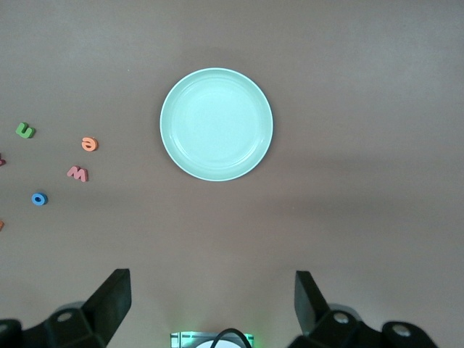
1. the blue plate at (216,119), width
19.6 centimetres.
